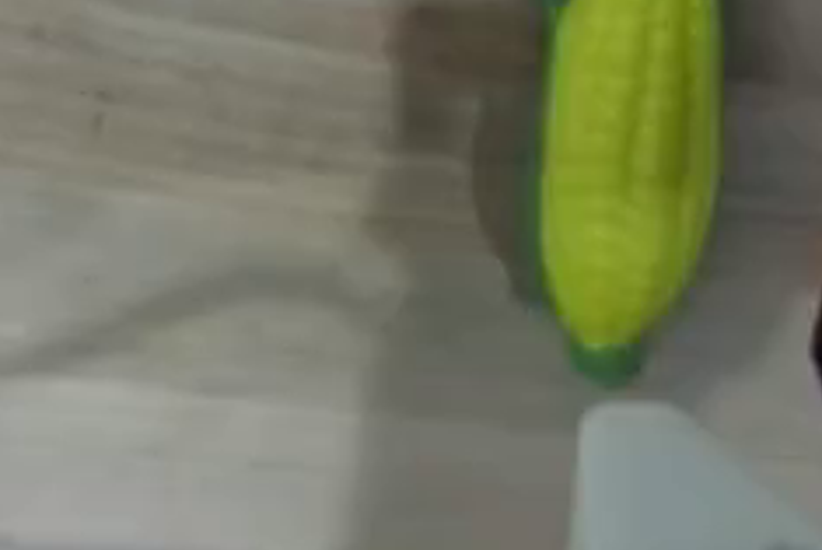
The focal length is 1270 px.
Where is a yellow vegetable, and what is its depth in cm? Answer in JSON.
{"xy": [631, 120], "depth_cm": 22.5}
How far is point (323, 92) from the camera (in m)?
0.243
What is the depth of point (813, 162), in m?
0.263
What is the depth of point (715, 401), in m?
0.282
